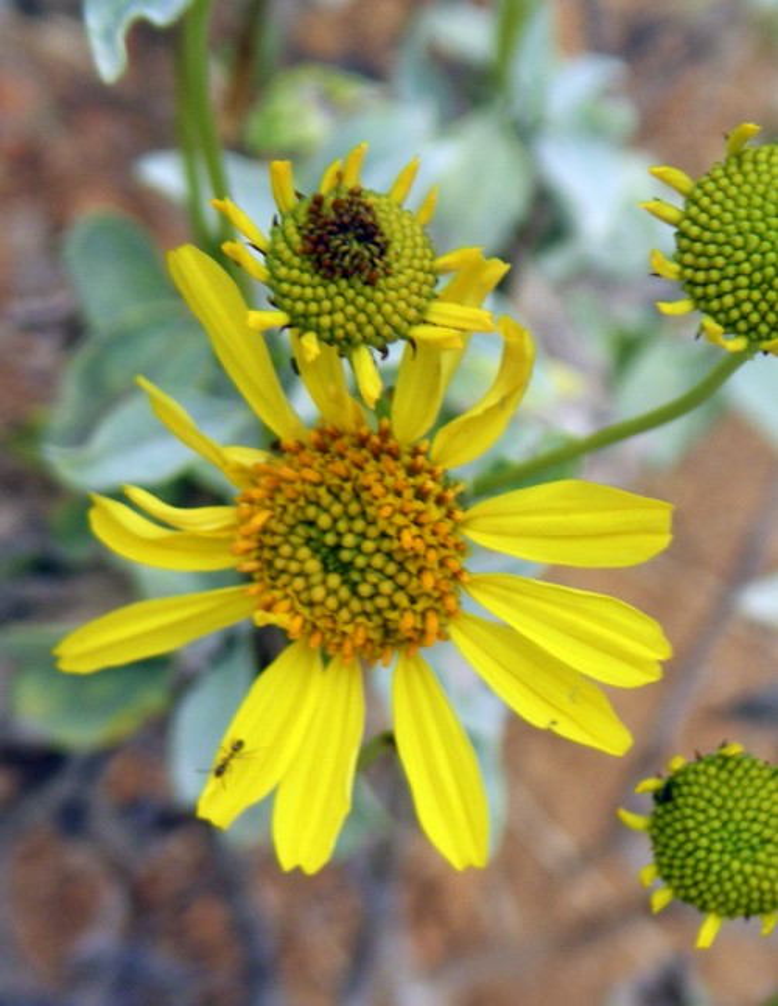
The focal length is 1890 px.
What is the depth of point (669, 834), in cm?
10.6
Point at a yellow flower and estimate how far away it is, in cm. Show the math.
Location: (375, 583)
Endpoints: (142, 383), (623, 751)
Size in the image = √((623 − 142)² + (751 − 383)²) = 606 px
Actual size ≈ 3.6 cm
Distance = focal length × actual size / size in the image = 1890 × 3.6 / 606 = 11.2 cm
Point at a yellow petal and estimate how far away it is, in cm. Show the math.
Location: (321, 773)
Endpoints: (293, 868), (352, 661)
Size in the image = √((352 − 293)² + (868 − 661)²) = 215 px
Actual size ≈ 1.3 cm
Distance = focal length × actual size / size in the image = 1890 × 1.3 / 215 = 11.4 cm
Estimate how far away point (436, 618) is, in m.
0.112
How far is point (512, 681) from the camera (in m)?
0.109
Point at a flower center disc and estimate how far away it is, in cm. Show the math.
Location: (353, 544)
Endpoints: (273, 461), (444, 638)
Size in the image = √((444 − 273)² + (638 − 461)²) = 246 px
Actual size ≈ 1.5 cm
Distance = focal length × actual size / size in the image = 1890 × 1.5 / 246 = 11.5 cm
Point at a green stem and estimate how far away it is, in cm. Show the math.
Location: (613, 431)
Endpoints: (476, 493), (747, 359)
Size in the image = √((747 − 476)² + (493 − 359)²) = 302 px
Actual size ≈ 1.7 cm
Distance = focal length × actual size / size in the image = 1890 × 1.7 / 302 = 10.6 cm
